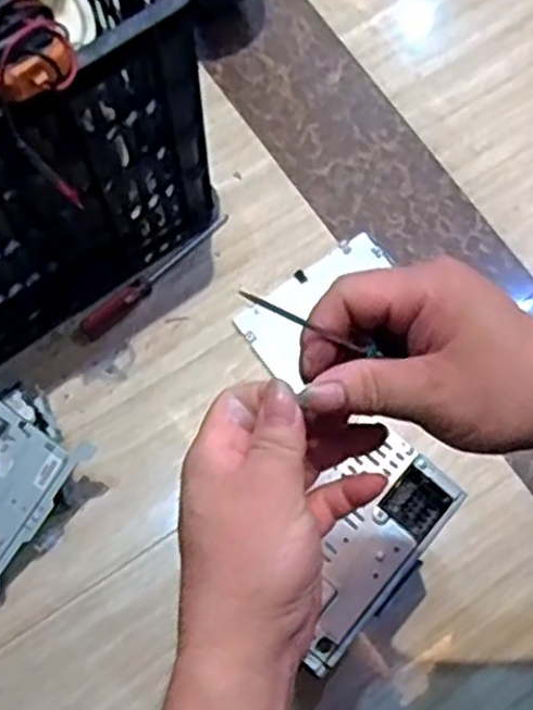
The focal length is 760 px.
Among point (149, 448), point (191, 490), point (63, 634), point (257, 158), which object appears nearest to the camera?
point (191, 490)

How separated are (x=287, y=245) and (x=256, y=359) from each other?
5.52 inches

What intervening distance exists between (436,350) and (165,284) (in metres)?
0.570

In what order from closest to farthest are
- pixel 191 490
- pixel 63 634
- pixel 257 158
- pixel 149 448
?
pixel 191 490 → pixel 63 634 → pixel 149 448 → pixel 257 158

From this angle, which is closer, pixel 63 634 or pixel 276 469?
pixel 276 469

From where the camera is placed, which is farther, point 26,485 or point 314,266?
point 314,266

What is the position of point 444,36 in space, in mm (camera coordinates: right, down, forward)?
(215, -367, 990)

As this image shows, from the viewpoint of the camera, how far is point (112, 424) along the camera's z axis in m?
0.801

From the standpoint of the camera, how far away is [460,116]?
936 millimetres

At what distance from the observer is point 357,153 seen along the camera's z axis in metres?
0.919

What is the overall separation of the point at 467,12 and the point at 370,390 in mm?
817

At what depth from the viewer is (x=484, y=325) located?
1.033 ft

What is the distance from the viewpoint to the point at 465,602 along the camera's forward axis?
0.715 m

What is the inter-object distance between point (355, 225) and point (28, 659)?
56.9 cm

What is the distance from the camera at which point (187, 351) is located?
82.8 cm

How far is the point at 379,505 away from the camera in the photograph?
56.2 centimetres

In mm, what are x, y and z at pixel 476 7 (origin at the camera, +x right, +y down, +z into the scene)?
(255, -403, 999)

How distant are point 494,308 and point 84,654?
56.6cm

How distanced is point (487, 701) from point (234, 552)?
0.517 metres

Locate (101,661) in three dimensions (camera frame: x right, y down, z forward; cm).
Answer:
(-16.2, 29.9, 71.2)

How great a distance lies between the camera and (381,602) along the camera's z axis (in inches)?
21.36

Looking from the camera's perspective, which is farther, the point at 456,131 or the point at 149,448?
the point at 456,131

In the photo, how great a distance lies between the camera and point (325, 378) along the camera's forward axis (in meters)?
0.329
